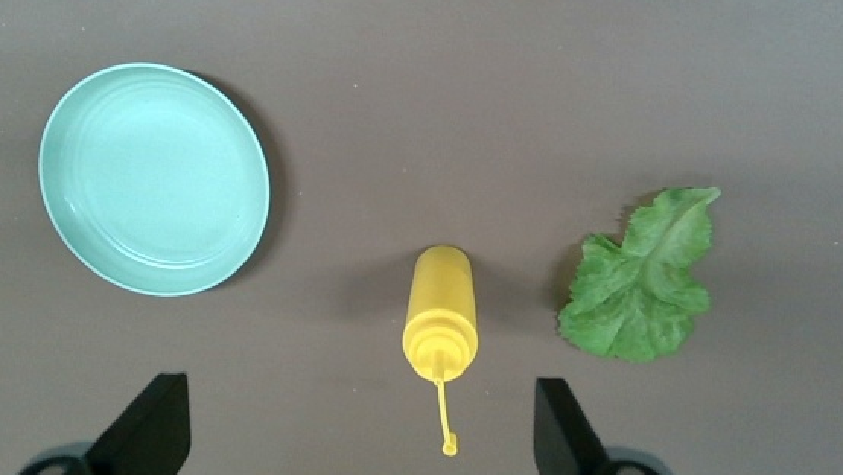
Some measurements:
(1) At a constant speed, which of the green lettuce leaf at 636,299 or the yellow squeeze bottle at 440,341 would the camera reach later if heading straight for it?
Solution: the green lettuce leaf
(2) In a camera coordinate system whose z axis points into the scene, would the green lettuce leaf at 636,299 sit at a lower z than the yellow squeeze bottle at 440,341?
Solution: no
(3) Placing a thin print of this photo face down on a lightbox and looking down through the paper, which side would the mint green plate at 152,165 appear on: left or right?
Solution: right
(4) From the camera's viewpoint, would 'go left of the green lettuce leaf at 636,299' be a good hint for finding the yellow squeeze bottle at 440,341?
Solution: yes
